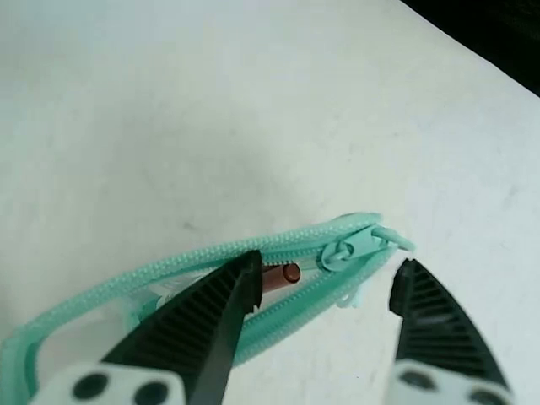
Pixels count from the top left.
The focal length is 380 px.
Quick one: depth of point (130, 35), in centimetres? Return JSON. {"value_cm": 37.3}
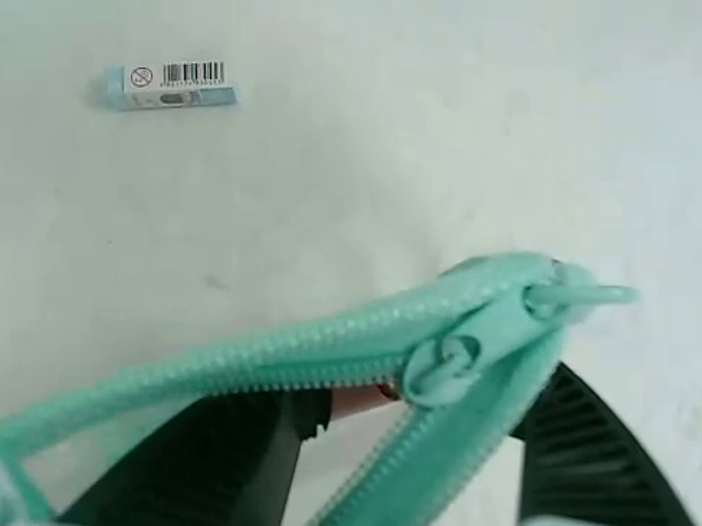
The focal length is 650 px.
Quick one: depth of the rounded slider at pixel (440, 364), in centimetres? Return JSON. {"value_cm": 10.8}
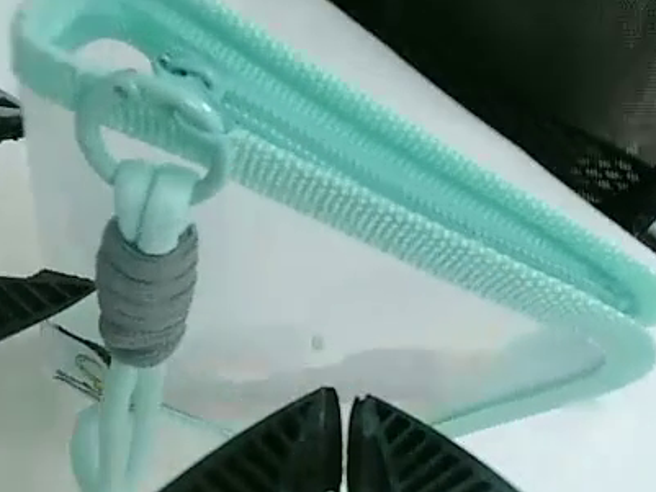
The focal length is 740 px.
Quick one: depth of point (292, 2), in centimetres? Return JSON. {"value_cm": 49.9}
